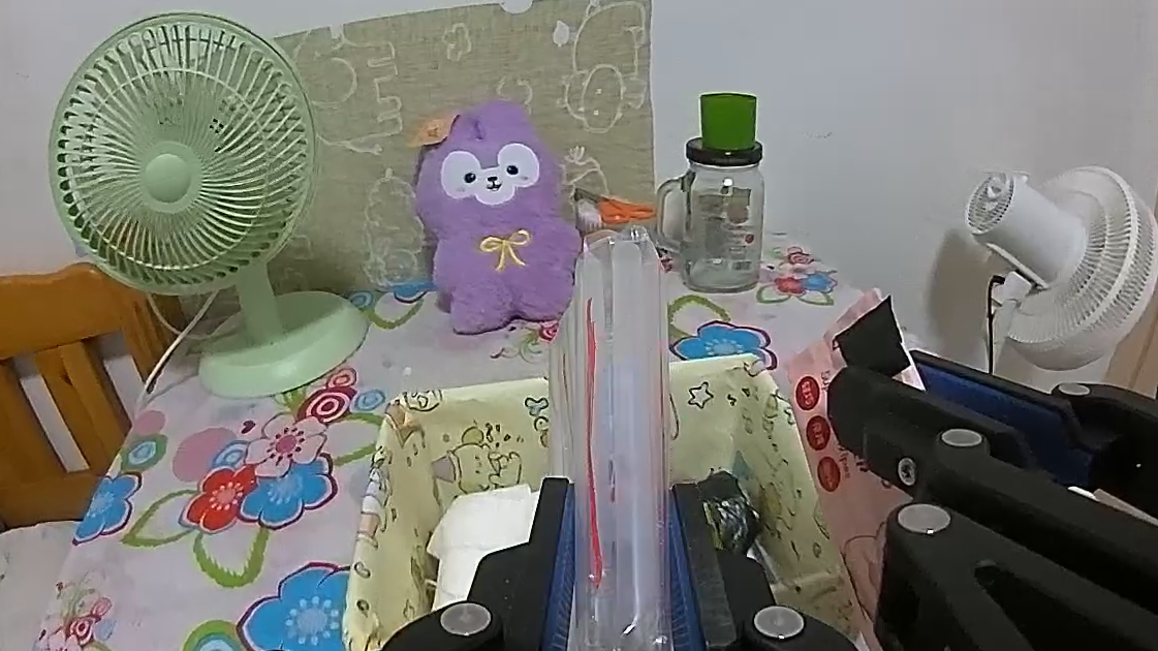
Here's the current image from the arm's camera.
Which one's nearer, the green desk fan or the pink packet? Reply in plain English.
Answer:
For the green desk fan versus the pink packet, closer to the camera is the pink packet.
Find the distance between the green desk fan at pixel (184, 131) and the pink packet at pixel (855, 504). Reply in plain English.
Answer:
The distance of the green desk fan at pixel (184, 131) from the pink packet at pixel (855, 504) is about 43 centimeters.
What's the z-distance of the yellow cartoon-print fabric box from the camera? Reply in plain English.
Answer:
The distance between the lens and the yellow cartoon-print fabric box is 32 centimeters.
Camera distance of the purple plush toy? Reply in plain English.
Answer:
Along the camera's viewing axis, the purple plush toy is 55 centimeters out.
